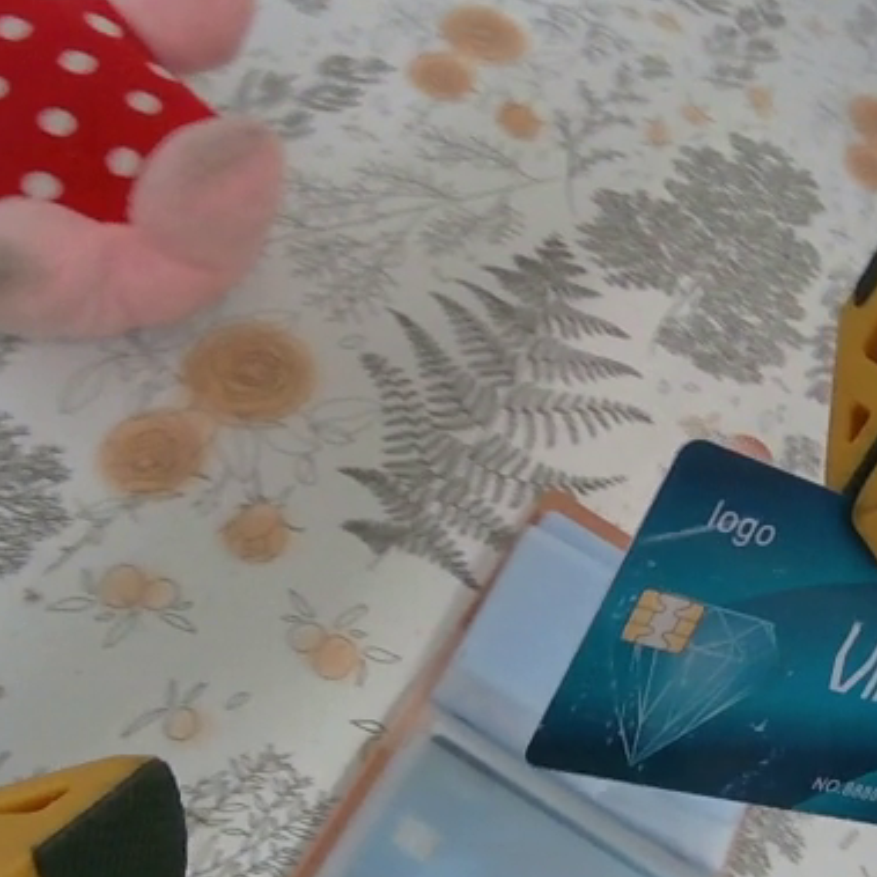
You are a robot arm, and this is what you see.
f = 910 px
If the picture loses rows of pixels from its top, does the pink plush outlast the blue credit card at x=757, y=667? Answer: no
I want a half-size crop that excludes the pink plush. Which half do I discard, right or left? Answer: left
To move the pink plush toward the middle of the image, do I slide it left or right? Answer: right
Would it be accurate to say the blue credit card at x=757, y=667 is farther from the camera than the pink plush? Answer: no
Taking image rows numbered from the top, is the row of the pink plush minus the row of the blue credit card at x=757, y=667 positive or negative? Answer: negative
Which half of the picture (left or right) would you mask so that the blue credit card at x=757, y=667 stays visible? Answer: left
